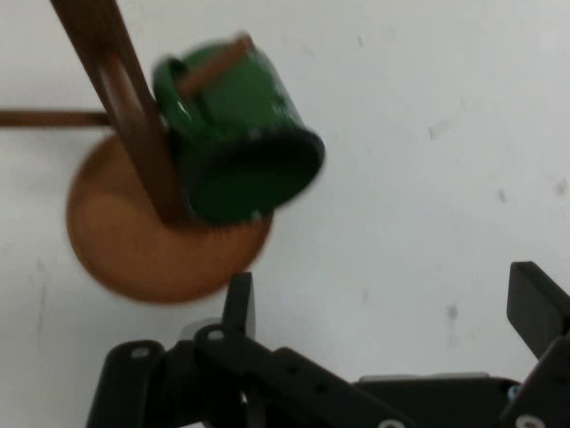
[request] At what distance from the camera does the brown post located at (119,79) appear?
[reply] Its depth is about 25.5 cm.
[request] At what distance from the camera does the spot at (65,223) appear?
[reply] Its depth is about 42.9 cm.
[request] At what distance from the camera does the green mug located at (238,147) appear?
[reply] Its depth is about 31.1 cm.
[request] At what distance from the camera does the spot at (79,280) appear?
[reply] Its depth is about 41.2 cm.
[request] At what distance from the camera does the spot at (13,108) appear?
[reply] Its depth is about 46.7 cm.
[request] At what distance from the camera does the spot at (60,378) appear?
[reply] Its depth is about 38.5 cm.
